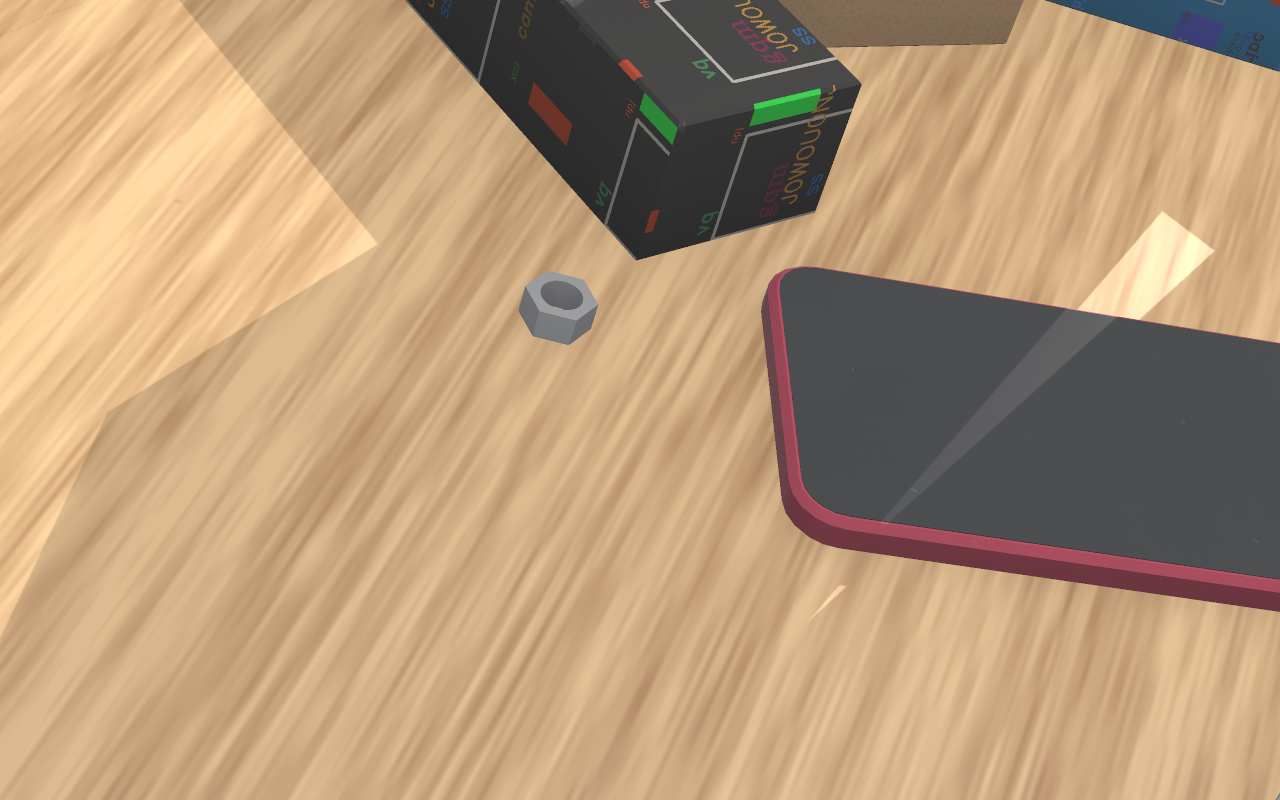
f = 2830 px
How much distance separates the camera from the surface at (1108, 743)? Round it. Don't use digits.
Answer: fifty-one centimetres
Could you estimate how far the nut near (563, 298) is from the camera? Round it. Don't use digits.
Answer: fifty-six centimetres
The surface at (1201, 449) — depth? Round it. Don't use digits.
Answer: fifty-seven centimetres
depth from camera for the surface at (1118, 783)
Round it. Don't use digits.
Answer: fifty centimetres
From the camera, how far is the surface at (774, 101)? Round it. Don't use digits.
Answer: fifty-seven centimetres
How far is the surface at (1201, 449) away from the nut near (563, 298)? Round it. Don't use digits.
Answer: thirteen centimetres
